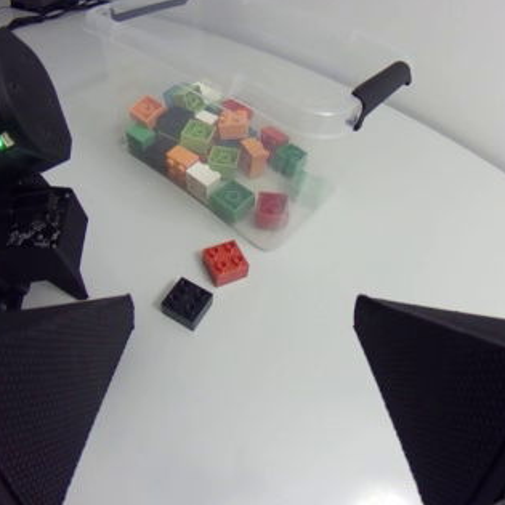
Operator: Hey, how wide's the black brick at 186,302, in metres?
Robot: approx. 0.034 m
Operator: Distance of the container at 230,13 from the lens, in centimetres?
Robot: approx. 40.2 cm
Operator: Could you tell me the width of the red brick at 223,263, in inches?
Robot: approx. 1.5 in
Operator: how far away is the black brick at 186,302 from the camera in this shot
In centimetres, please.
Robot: approx. 28.9 cm
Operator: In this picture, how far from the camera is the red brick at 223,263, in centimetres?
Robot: approx. 31.5 cm
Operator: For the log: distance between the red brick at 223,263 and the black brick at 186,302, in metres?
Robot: approx. 0.048 m
